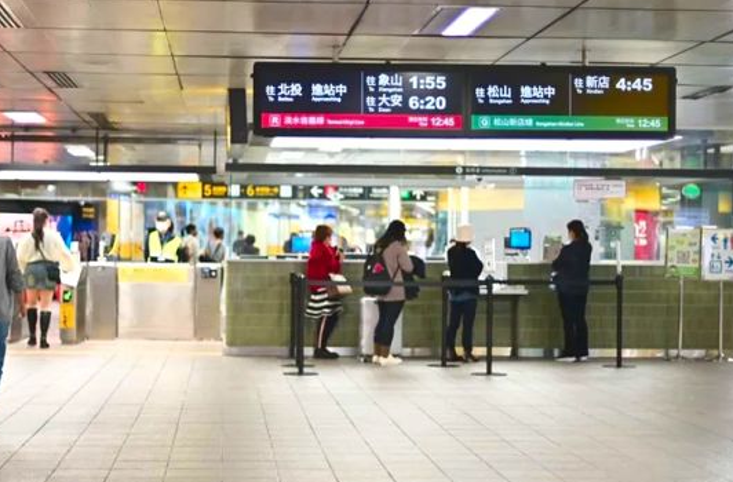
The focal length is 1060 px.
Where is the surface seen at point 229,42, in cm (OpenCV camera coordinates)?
(-130, -189, 1006)

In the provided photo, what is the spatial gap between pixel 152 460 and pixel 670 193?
11.3 m

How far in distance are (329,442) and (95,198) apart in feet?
49.5

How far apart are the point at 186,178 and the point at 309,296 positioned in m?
4.96

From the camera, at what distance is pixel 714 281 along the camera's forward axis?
1348 cm

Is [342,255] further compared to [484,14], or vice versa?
[342,255]

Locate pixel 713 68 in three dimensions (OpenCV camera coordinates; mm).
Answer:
(3621, -1808, 11227)

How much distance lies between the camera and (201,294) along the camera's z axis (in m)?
14.7

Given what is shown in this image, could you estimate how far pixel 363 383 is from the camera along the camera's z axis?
33.9 ft

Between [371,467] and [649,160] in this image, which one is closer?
[371,467]

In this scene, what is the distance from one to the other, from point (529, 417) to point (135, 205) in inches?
536

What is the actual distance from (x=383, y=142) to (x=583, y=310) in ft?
12.8

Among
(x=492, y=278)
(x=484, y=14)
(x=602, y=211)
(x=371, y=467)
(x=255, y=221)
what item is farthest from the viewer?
(x=255, y=221)

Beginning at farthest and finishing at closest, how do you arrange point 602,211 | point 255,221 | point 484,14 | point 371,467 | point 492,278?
point 255,221, point 602,211, point 492,278, point 484,14, point 371,467

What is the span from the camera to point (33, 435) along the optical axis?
285 inches

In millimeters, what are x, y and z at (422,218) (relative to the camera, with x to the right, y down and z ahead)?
(829, -338, 15848)

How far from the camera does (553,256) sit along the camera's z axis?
1346 cm

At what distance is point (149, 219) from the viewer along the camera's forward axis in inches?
810

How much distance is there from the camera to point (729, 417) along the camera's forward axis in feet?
28.1

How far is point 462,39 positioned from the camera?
32.6ft

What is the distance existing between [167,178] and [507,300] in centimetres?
619

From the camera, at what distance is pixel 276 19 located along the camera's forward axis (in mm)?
9134

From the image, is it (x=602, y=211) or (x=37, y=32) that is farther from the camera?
(x=602, y=211)
